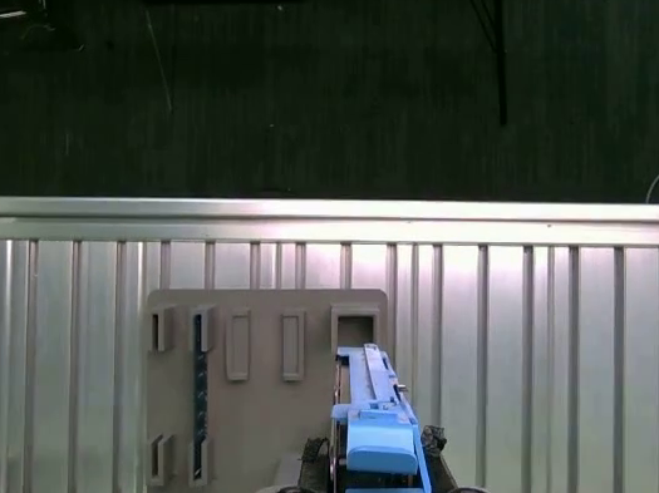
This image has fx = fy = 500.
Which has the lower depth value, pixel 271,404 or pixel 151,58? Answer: pixel 271,404
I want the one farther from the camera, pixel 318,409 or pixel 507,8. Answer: pixel 507,8
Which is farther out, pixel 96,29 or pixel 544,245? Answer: pixel 96,29
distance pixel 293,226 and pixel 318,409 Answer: 15.7 cm
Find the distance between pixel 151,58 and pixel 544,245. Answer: 114.1 cm
